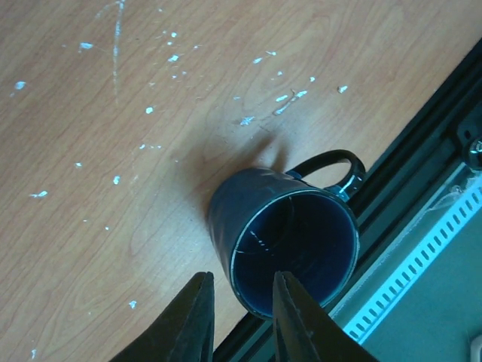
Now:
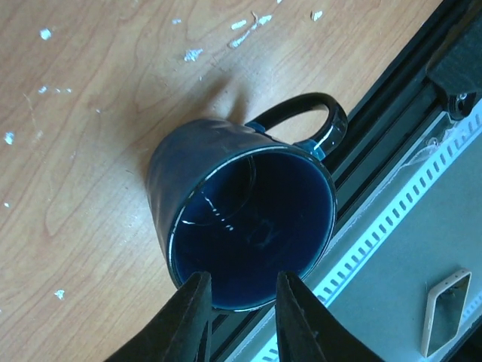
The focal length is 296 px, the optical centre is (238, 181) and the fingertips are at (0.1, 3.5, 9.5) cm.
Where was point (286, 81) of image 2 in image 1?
[318, 139]
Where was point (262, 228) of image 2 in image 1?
[301, 257]
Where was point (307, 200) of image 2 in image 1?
[335, 234]
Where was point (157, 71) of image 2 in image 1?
[220, 132]
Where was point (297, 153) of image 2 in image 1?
[326, 195]
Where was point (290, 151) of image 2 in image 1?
[321, 194]
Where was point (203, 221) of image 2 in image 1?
[250, 250]
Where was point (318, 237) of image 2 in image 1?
[345, 265]
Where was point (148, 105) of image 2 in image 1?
[212, 157]
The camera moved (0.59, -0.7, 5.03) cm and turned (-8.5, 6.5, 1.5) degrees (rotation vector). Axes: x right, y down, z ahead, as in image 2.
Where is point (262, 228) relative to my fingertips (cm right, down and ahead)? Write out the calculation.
Match in image 1: (301, 257)
Lens distortion: small
Without the rotation = (301, 257) rotated by (8.5, -6.5, -1.5) degrees = (267, 209)
Parallax in y = 209 - 228 = -19 px
Pixels from centre = 209 - 181 = 28 px
Depth = (focal length * move down - pixels from centre * move ahead) / parallax = (296 * (-0.7) - 28 * 5.03) / (-19) = (-207.2 - 140.84) / (-19) = -348.04 / (-19) = 18.3 cm
Right of the camera = (x - centre x) * depth / focal length = (262 - 238) * 18.3 / 296 = 1.5 cm
Down from the camera = (y - centre y) * depth / focal length = (228 - 181) * 18.3 / 296 = 2.9 cm
From the fingertips = (right, down, depth) - fingertips = (1.5, 2.9, 18.3) - (0.1, 3.5, 9.5) = (1.4, -0.6, 8.8) cm
Between the fingers? no
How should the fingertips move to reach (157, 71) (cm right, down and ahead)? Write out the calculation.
Match in image 1: (220, 132)
Lens distortion: small
Without the rotation = (220, 132) rotated by (8.5, -6.5, -1.5) degrees = (183, 85)
Parallax in x = 183 - 157 = 26 px
Pixels from centre = 183 - 238 = -55 px
Depth = (focal length * move right - pixels from centre * move ahead) / parallax = (296 * 0.59 - (-55) * 5.03) / 26 = (174.64 - (-276.65)) / 26 = 451.29 / 26 = 17.4 cm
Right of the camera = (x - centre x) * depth / focal length = (157 - 238) * 17.4 / 296 = -4.8 cm
Down from the camera = (y - centre y) * depth / focal length = (71 - 181) * 17.4 / 296 = -6.5 cm
From the fingertips = (right, down, depth) - fingertips = (-4.8, -6.5, 17.4) - (0.1, 3.5, 9.5) = (-4.9, -10.0, 7.9) cm
Between the fingers? no
